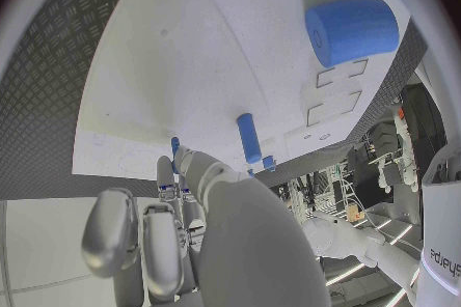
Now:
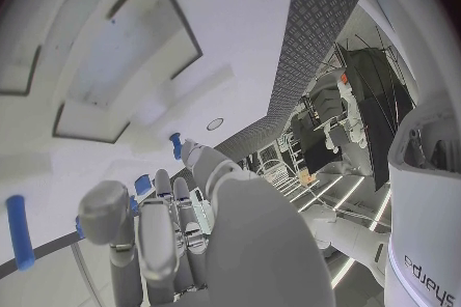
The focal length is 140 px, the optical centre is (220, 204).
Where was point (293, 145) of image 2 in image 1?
[345, 176]
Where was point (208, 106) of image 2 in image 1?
[332, 118]
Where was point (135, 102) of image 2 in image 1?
[321, 100]
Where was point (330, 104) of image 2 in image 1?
[386, 139]
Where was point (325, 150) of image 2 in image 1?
[377, 188]
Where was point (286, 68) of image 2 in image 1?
[370, 107]
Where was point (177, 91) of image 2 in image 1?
[333, 105]
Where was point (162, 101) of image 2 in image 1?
[326, 106]
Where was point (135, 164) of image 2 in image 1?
[277, 138]
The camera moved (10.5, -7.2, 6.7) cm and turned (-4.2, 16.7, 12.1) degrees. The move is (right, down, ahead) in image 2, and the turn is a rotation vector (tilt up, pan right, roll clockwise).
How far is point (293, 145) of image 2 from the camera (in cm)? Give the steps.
In image 1: (345, 176)
Lens distortion: too large to triangulate
Depth ≈ 279.5 cm
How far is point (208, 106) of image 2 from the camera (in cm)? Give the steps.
In image 1: (332, 118)
Lens distortion: too large to triangulate
Depth ≈ 12.1 cm
